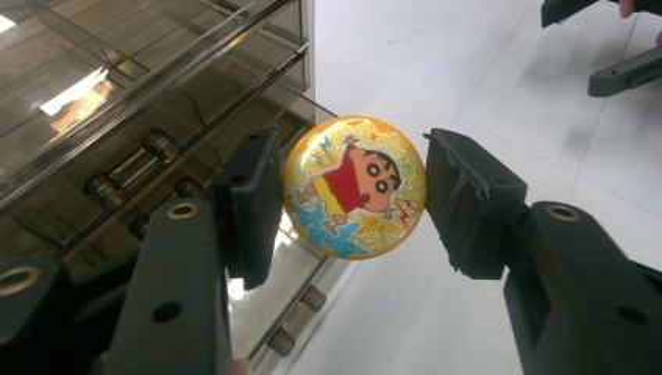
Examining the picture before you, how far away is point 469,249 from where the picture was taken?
0.083 m

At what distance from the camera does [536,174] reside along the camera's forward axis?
234 mm

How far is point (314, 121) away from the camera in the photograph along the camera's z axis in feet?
0.762

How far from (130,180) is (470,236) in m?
0.116

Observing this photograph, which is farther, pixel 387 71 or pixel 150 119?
pixel 387 71

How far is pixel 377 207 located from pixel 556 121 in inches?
9.37

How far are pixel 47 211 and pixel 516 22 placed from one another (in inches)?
15.42

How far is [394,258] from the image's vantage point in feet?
0.645

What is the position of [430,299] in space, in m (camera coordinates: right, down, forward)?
(0.055, 0.062, 0.185)

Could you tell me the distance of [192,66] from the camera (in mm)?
132

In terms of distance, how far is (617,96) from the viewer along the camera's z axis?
0.919 feet

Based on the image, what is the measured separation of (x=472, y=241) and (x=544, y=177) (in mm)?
190

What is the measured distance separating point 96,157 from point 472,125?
9.32 inches

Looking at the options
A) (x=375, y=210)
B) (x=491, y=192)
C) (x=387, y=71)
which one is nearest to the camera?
(x=491, y=192)

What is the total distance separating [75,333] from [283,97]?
0.159m

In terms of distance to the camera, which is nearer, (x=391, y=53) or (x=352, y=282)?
(x=352, y=282)

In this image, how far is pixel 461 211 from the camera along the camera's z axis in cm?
8.8

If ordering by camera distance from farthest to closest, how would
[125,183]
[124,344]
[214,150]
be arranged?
1. [214,150]
2. [125,183]
3. [124,344]

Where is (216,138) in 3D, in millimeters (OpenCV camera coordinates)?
(-55, -24, 164)

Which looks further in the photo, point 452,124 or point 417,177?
point 452,124

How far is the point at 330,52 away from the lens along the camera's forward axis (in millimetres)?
291

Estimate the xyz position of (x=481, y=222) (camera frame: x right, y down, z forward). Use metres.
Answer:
(0.036, 0.008, 0.080)

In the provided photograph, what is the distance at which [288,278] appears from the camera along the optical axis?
18.8 centimetres
